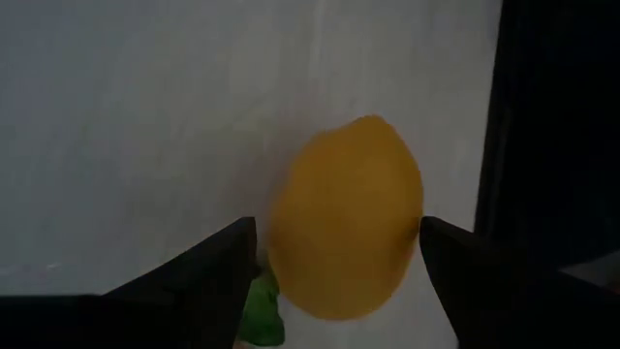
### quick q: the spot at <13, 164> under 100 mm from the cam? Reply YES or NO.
NO

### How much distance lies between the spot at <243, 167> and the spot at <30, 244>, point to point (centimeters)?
Approx. 10.0 cm

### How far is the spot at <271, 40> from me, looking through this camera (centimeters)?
Approx. 16.5 cm

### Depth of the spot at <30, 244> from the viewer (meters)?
Approx. 0.139 m

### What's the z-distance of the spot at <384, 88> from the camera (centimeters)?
Approx. 18.7 cm

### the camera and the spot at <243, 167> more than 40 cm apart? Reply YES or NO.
NO

